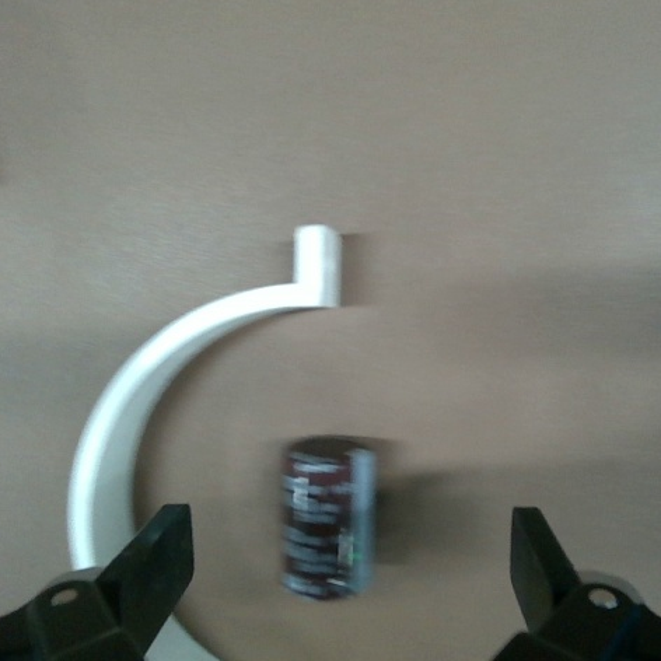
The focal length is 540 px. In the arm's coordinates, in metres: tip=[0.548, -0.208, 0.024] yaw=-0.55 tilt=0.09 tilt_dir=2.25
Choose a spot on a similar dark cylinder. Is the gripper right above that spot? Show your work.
Similar dark cylinder: at (329, 518)
Where the gripper would land: (354, 527)
Gap right in the image ≈ -0.008 m
Gap up in the image ≈ 0.003 m
Image right, in the arm's axes = (cos(yaw), sin(yaw)) = (cos(-0.55), sin(-0.55)) = (0.853, -0.523)
Image up, in the arm's axes = (-sin(yaw), cos(yaw)) = (0.523, 0.853)
Move = gap right · image right + gap up · image up = -0.008 · (0.853, -0.523) + 0.003 · (0.523, 0.853) = (-0.005, 0.007) m
Goal = tip + move = (0.548, -0.208) + (-0.005, 0.007) = (0.543, -0.201) m
Length of the move = √((-0.005)² + 0.007²) = 0.009 m
Lined up (within 0.02 m)? 0.009 < 0.02, so yes
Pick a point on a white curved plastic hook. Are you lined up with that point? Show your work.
White curved plastic hook: at (170, 359)
Where the gripper would land: (354, 527)
Gap right in the image ≈ -0.062 m
Gap up in the image ≈ 0.053 m
Image right, in the arm's axes = (cos(yaw), sin(yaw)) = (cos(-0.55), sin(-0.55)) = (0.853, -0.523)
Image up, in the arm's axes = (-sin(yaw), cos(yaw)) = (0.523, 0.853)
Move = gap right · image right + gap up · image up = -0.062 · (0.853, -0.523) + 0.053 · (0.523, 0.853) = (-0.025, 0.078) m
Goal = tip + move = (0.548, -0.208) + (-0.025, 0.078) = (0.523, -0.130) m
Length of the move = √((-0.025)² + 0.078²) = 0.082 m
Lined up (within 0.02 m)? 0.082 ≥ 0.02, so no
